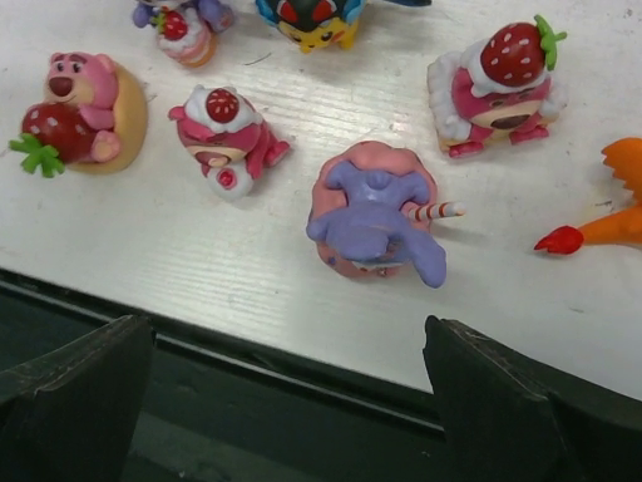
When you look at this photo, can you tell me which of the two, the pink bear seen at <87, 112> or the spot at <149, 178>, is positioned farther away from the camera that took it? I think the spot at <149, 178>.
Range to the spot at <463, 244>? 23.8 cm, roughly.
How far is the spot at <5, 9> from where the picture was taken? 27.7 cm or so.
Does the spot at <633, 99> sit beyond the 50 cm mark from the camera? no
What's the spatial distance between the spot at <315, 419> and the pink bear seen at <87, 112>? That's roughly 18.8 cm.
How far does the camera sit from the spot at <294, 439>? 25.2 cm, roughly.
